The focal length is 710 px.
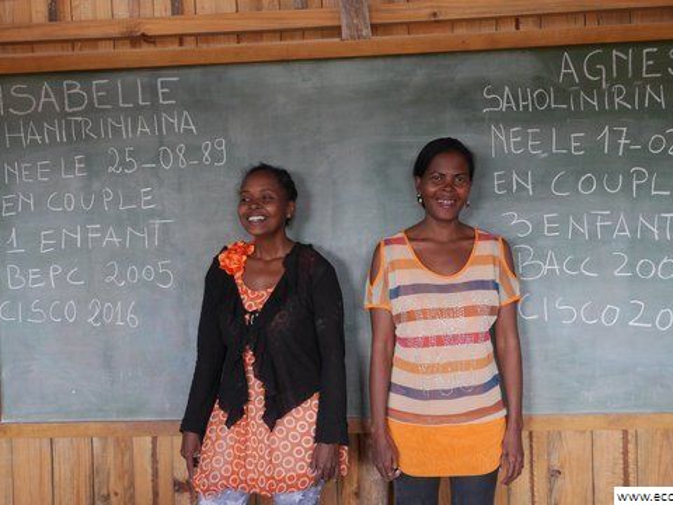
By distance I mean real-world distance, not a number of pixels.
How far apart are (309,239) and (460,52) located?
34.3 inches

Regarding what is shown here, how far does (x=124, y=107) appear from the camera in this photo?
8.79ft

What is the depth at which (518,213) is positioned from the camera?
2572mm

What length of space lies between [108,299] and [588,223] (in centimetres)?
180

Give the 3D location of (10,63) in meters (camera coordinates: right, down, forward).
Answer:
(-1.23, -0.71, 2.68)

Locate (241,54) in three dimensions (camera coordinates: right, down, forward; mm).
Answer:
(-347, -728, 2611)

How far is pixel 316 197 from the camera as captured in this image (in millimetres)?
2623

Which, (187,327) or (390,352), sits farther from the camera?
(187,327)

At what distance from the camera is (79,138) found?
270 centimetres

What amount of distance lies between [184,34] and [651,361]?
6.86 ft

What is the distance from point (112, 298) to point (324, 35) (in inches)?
49.8

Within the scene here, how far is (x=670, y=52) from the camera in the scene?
2537mm

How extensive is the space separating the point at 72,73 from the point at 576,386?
2.21 m

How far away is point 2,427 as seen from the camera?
274cm

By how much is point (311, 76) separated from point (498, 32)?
688mm

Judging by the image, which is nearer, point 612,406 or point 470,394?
point 470,394

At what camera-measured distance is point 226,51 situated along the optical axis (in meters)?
2.61

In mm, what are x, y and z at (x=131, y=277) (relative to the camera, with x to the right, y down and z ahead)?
(-776, 93, 2687)

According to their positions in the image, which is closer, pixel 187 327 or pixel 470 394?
pixel 470 394

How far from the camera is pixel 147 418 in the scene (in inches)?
107

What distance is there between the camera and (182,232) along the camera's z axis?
8.75 ft
